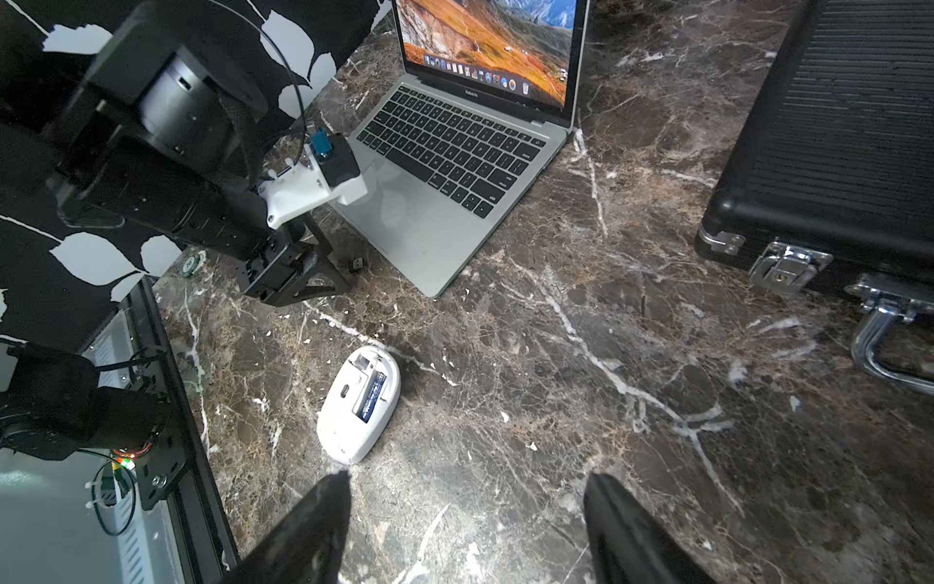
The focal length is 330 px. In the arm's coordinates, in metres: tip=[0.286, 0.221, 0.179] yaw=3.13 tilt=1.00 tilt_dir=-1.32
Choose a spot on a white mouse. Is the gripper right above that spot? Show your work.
White mouse: at (360, 404)
Spot straight below the gripper: (553, 487)
Offset right in the picture ~ -0.154 m
Offset up in the picture ~ 0.058 m
Picture right, in the arm's axes = (cos(yaw), sin(yaw)) = (cos(3.13), sin(3.13)) = (-1.000, 0.012)
Picture up, in the arm's axes = (-sin(yaw), cos(yaw)) = (-0.012, -1.000)
Move = offset right * picture right + offset up * picture up = -0.154 * (-1.000, 0.012) + 0.058 * (-0.012, -1.000) = (0.153, -0.060) m
New position = tip + move = (0.286, 0.221) + (0.153, -0.060) = (0.439, 0.161) m
Length of the move = sqrt(0.153**2 + (-0.060)**2) = 0.164 m
Lined up (within 0.02 m)? 0.164 >= 0.02, so no
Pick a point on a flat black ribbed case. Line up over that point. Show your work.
Flat black ribbed case: at (834, 126)
Spot straight below the gripper: (553, 487)
Offset right in the picture ~ 0.192 m
Offset up in the picture ~ 0.173 m
Picture right, in the arm's axes = (cos(yaw), sin(yaw)) = (cos(3.13), sin(3.13)) = (-1.000, 0.012)
Picture up, in the arm's axes = (-sin(yaw), cos(yaw)) = (-0.012, -1.000)
Move = offset right * picture right + offset up * picture up = 0.192 * (-1.000, 0.012) + 0.173 * (-0.012, -1.000) = (-0.194, -0.171) m
New position = tip + move = (0.286, 0.221) + (-0.194, -0.171) = (0.092, 0.050) m
Length of the move = sqrt((-0.194)**2 + (-0.171)**2) = 0.259 m
Already lined up (within 0.02 m)? 0.259 >= 0.02, so no
